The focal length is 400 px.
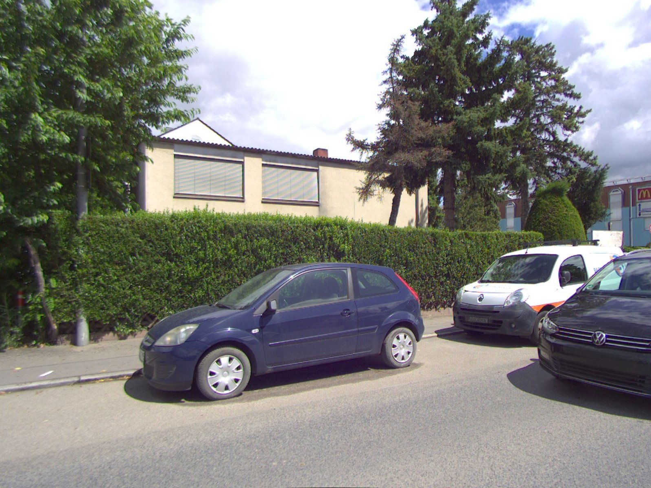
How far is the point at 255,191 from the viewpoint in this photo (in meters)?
18.2

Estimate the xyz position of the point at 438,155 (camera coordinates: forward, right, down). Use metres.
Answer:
(11.51, 3.26, -2.45)

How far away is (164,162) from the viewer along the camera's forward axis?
1638 cm

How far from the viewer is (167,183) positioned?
16392mm

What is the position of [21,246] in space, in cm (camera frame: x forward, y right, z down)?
(708, -527, 4)

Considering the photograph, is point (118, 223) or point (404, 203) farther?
point (404, 203)

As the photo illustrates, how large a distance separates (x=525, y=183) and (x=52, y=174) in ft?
65.6

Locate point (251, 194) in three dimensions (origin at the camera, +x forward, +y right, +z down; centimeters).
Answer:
(1808, -332, -211)

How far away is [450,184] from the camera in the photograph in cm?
1551

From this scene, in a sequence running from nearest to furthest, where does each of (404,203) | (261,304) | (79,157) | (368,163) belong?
(261,304)
(79,157)
(368,163)
(404,203)

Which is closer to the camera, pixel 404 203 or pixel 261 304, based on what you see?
pixel 261 304

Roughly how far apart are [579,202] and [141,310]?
18642mm

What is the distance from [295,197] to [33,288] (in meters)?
13.3

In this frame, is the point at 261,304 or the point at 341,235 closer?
the point at 261,304

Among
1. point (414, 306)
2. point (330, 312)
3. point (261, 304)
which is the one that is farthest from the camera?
point (414, 306)

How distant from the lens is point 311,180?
64.4ft

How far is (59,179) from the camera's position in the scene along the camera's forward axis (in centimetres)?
684

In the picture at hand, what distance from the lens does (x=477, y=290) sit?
746 centimetres

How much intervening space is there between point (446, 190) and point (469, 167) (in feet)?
4.36

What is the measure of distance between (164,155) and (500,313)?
46.5ft

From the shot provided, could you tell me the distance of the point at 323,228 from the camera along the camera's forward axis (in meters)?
8.94

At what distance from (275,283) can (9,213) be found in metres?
4.17

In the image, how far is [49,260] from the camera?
6.74 metres
